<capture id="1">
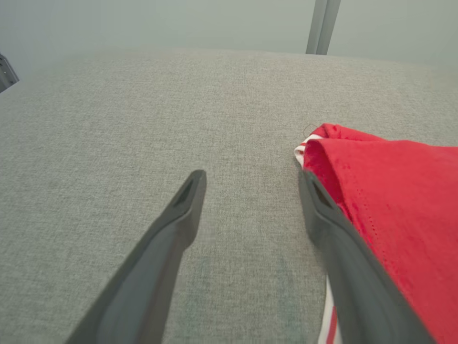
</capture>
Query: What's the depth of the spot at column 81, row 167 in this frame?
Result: 19.7 cm.
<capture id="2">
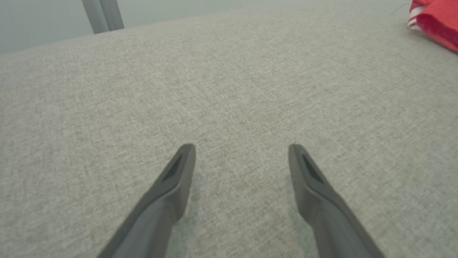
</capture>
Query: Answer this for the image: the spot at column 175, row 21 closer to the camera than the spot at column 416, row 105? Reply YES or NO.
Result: NO.
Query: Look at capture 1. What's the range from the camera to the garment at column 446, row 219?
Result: 13.0 cm.
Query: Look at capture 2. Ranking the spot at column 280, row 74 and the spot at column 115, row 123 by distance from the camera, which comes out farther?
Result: The spot at column 280, row 74.
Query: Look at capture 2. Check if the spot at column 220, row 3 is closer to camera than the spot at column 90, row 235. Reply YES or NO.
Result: NO.
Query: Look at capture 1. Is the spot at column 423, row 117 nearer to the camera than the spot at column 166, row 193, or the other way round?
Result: The spot at column 166, row 193.
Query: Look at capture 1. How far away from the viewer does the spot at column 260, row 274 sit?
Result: 14.1 cm.
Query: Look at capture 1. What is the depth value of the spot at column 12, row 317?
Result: 13.2 cm.
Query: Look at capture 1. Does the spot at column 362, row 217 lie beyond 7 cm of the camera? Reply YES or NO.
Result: YES.
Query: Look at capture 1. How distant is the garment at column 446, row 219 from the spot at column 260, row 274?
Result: 11.8 cm.
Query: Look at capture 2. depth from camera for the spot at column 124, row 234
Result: 6.5 cm.
